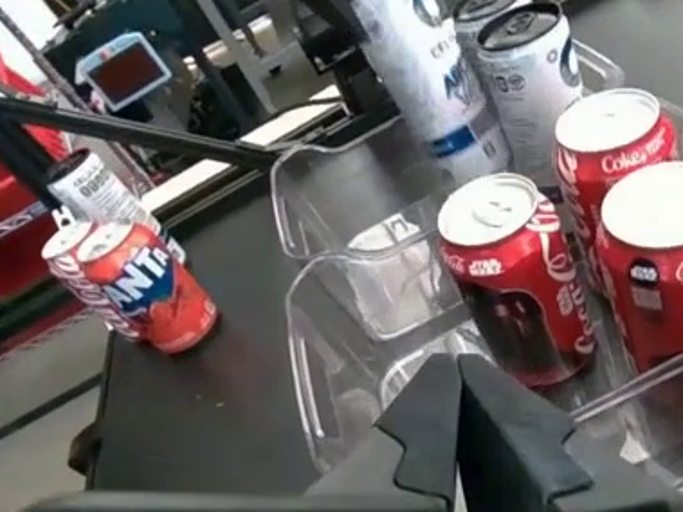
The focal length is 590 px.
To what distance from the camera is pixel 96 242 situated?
522mm

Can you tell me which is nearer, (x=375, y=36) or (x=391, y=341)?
(x=375, y=36)

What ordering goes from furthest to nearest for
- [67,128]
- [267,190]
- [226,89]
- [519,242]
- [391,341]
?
1. [226,89]
2. [267,190]
3. [67,128]
4. [391,341]
5. [519,242]

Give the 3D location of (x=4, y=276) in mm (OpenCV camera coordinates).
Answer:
(-951, 60, 1753)

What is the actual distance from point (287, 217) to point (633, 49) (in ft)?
1.325

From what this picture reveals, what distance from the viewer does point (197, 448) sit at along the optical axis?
0.465 metres

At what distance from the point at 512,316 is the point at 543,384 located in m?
0.068

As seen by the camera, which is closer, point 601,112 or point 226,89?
point 601,112

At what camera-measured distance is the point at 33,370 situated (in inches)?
100.76

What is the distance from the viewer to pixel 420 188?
57.2 cm

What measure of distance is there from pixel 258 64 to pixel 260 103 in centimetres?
22.8

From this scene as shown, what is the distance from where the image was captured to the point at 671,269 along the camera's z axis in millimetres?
230

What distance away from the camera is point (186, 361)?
1.814ft

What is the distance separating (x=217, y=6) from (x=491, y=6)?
252.4 cm

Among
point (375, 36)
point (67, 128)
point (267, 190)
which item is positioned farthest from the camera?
point (267, 190)

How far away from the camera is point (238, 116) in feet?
9.201

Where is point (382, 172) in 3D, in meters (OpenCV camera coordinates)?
(0.045, -0.087, 0.612)

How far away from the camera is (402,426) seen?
0.072m

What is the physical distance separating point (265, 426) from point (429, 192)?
26.3cm

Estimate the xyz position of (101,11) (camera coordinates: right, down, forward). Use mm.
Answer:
(-980, -1007, 2530)

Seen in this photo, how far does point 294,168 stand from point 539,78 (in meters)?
0.233

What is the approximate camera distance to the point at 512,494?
68 mm

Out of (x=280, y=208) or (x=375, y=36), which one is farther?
(x=280, y=208)
